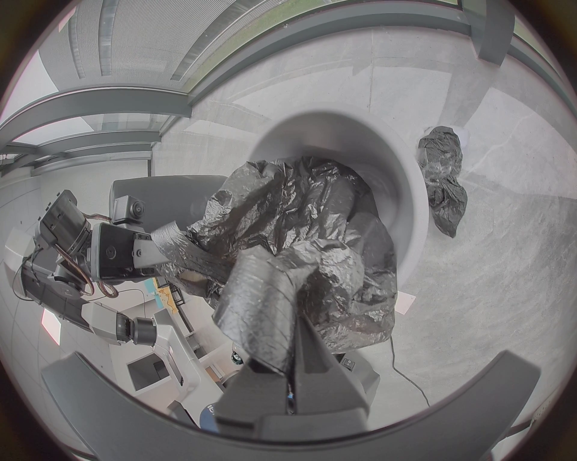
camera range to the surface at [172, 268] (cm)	12.5
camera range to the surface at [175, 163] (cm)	119.9
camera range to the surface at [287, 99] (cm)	38.4
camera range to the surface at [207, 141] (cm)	72.3
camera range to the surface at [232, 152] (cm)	59.6
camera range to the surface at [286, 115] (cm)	14.3
